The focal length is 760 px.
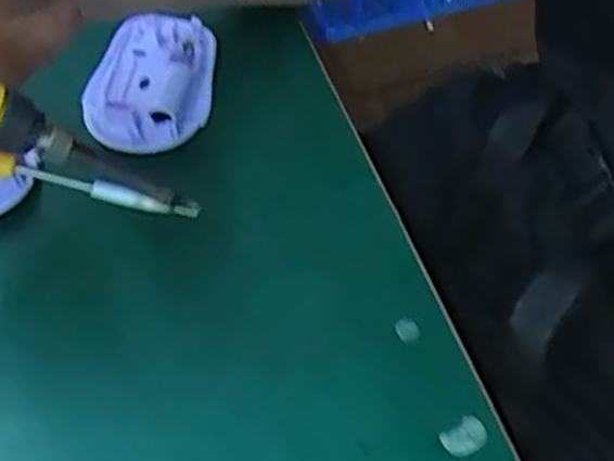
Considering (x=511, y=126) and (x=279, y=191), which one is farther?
(x=511, y=126)

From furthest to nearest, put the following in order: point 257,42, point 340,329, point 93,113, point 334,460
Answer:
point 257,42, point 93,113, point 340,329, point 334,460

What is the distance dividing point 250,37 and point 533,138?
0.173m

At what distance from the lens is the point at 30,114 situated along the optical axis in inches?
9.60

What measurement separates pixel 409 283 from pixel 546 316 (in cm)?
7.0

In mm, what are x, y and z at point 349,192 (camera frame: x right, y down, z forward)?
(22, -19, 384)

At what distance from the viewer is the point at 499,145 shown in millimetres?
445

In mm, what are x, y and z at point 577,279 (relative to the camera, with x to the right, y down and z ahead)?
(131, 24, 367)

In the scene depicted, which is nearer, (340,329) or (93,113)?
(340,329)

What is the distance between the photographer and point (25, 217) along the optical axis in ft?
1.157

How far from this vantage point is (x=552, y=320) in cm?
36.1

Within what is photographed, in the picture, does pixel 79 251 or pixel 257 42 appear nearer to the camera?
pixel 79 251

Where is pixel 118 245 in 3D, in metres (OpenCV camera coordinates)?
(-0.087, 0.007, 0.353)

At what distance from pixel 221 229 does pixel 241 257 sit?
0.017 meters

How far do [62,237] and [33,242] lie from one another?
0.045ft

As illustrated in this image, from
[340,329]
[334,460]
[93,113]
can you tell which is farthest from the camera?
[93,113]

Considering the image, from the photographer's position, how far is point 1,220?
0.347 meters

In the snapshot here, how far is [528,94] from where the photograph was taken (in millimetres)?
447

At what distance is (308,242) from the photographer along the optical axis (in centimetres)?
37.2

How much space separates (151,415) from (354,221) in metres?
0.134

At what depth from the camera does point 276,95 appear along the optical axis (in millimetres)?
409

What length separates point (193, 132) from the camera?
1.254 ft

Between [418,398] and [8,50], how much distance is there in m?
0.216
